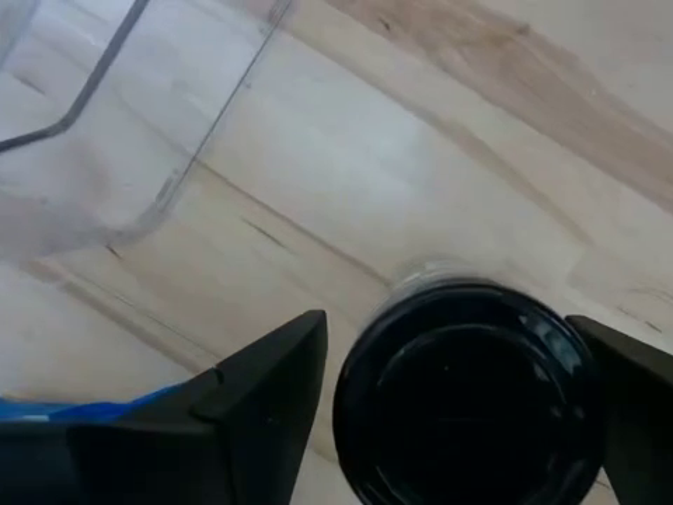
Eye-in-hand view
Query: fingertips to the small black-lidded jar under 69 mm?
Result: yep
